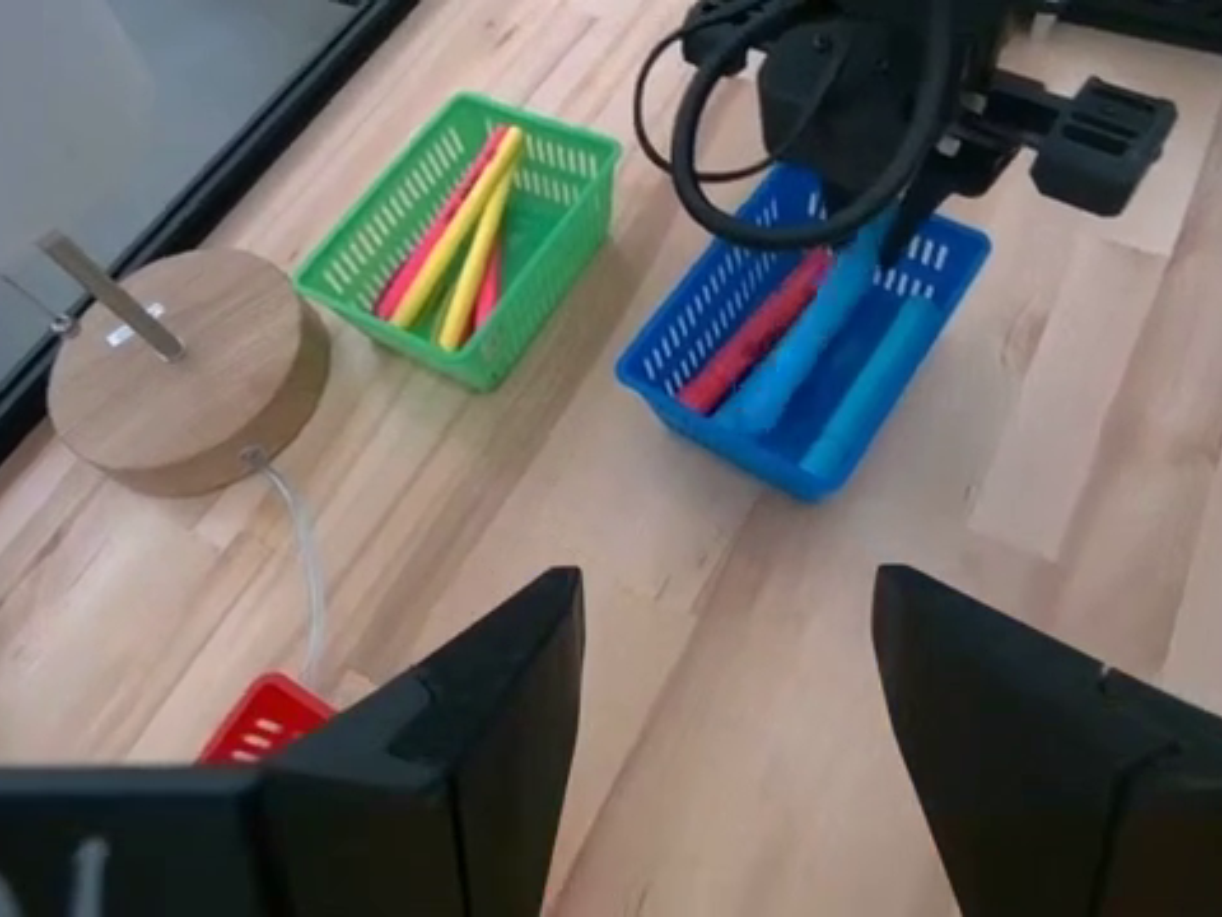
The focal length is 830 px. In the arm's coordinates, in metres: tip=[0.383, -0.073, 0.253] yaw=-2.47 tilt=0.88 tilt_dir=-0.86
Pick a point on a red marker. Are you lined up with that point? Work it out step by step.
Red marker: pixel (742, 352)
Where the gripper would land if lowered vertically: (725, 839)
Error right in the image ≈ 0.017 m
Error up in the image ≈ 0.220 m
Image right, in the arm's axes = (cos(yaw), sin(yaw)) = (cos(-2.47), sin(-2.47)) = (-0.783, -0.622)
Image up, in the arm's axes = (-sin(yaw), cos(yaw)) = (0.622, -0.783)
Move = error right × image right + error up × image up = 0.017 × (-0.783, -0.622) + 0.220 × (0.622, -0.783) = (0.124, -0.183) m
New position = tip + move = (0.383, -0.073) + (0.124, -0.183) = (0.507, -0.256) m
Distance to move = √(0.124² + (-0.183)²) = 0.221 m
Lined up (within 0.02 m)? 0.221 ≥ 0.02, so no
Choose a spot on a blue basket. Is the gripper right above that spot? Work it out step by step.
Blue basket: pixel (737, 276)
Where the gripper would land if lowered vertically: (725, 839)
Error right in the image ≈ 0.016 m
Error up in the image ≈ 0.258 m
Image right, in the arm's axes = (cos(yaw), sin(yaw)) = (cos(-2.47), sin(-2.47)) = (-0.783, -0.622)
Image up, in the arm's axes = (-sin(yaw), cos(yaw)) = (0.622, -0.783)
Move = error right × image right + error up × image up = 0.016 × (-0.783, -0.622) + 0.258 × (0.622, -0.783) = (0.148, -0.212) m
New position = tip + move = (0.383, -0.073) + (0.148, -0.212) = (0.531, -0.285) m
Distance to move = √(0.148² + (-0.212)²) = 0.259 m
Lined up (within 0.02 m)? 0.259 ≥ 0.02, so no
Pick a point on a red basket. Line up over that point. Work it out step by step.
Red basket: pixel (278, 711)
Where the gripper would land if lowered vertically: (725, 839)
Error right in the image ≈ -0.175 m
Error up in the image ≈ 0.043 m
Image right, in the arm's axes = (cos(yaw), sin(yaw)) = (cos(-2.47), sin(-2.47)) = (-0.783, -0.622)
Image up, in the arm's axes = (-sin(yaw), cos(yaw)) = (0.622, -0.783)
Move = error right × image right + error up × image up = -0.175 × (-0.783, -0.622) + 0.043 × (0.622, -0.783) = (0.164, 0.075) m
New position = tip + move = (0.383, -0.073) + (0.164, 0.075) = (0.547, 0.002) m
Distance to move = √(0.164² + 0.075²) = 0.180 m
Lined up before the move (within 0.02 m)? 0.180 ≥ 0.02, so no
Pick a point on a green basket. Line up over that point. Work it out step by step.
Green basket: pixel (579, 154)
Where the gripper would land if lowered vertically: (725, 839)
Error right in the image ≈ -0.066 m
Error up in the image ≈ 0.336 m
Image right, in the arm's axes = (cos(yaw), sin(yaw)) = (cos(-2.47), sin(-2.47)) = (-0.783, -0.622)
Image up, in the arm's axes = (-sin(yaw), cos(yaw)) = (0.622, -0.783)
Move = error right × image right + error up × image up = -0.066 × (-0.783, -0.622) + 0.336 × (0.622, -0.783) = (0.261, -0.222) m
New position = tip + move = (0.383, -0.073) + (0.261, -0.222) = (0.644, -0.295) m
Distance to move = √(0.261² + (-0.222)²) = 0.343 m
Lined up before the move (within 0.02 m)? 0.343 ≥ 0.02, so no
